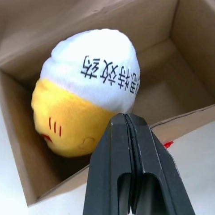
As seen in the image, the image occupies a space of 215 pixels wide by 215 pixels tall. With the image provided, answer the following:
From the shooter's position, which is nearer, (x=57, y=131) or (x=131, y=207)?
(x=131, y=207)

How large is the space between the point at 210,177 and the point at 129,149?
0.12 m

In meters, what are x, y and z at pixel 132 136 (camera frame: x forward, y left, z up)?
(0.069, -0.010, -0.011)

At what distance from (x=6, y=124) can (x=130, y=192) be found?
0.320 ft

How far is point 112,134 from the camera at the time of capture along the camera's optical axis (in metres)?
0.07

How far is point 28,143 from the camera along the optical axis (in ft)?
0.40

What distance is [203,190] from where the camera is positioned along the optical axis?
13.7 centimetres

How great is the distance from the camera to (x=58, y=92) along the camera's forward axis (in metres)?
0.11

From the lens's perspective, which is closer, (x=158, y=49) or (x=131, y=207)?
(x=131, y=207)

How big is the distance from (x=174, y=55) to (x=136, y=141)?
147 mm

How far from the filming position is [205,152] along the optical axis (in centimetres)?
14.5

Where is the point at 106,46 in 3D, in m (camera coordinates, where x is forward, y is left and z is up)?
(0.113, 0.001, 0.039)

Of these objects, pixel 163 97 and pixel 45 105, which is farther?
pixel 163 97

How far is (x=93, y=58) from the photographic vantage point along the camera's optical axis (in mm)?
110

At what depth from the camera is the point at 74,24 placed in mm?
135

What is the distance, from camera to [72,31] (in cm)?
13.8

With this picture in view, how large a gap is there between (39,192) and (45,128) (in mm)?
38

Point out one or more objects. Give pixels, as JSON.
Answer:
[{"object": "box", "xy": [194, 59]}]
